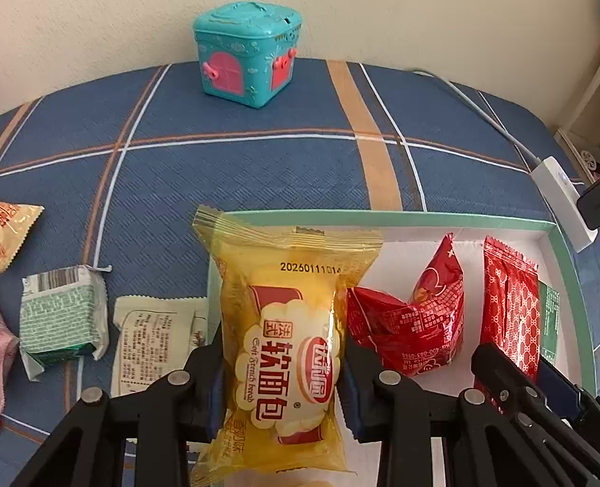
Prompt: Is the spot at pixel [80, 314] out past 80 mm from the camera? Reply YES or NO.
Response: YES

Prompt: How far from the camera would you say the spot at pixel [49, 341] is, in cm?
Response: About 10.9 cm

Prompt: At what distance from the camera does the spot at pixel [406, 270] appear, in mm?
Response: About 180 mm

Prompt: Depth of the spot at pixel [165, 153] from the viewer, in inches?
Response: About 8.0 in

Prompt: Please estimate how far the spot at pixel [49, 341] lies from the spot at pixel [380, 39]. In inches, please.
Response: About 16.8 in

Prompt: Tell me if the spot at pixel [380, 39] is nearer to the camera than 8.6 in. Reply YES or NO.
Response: NO

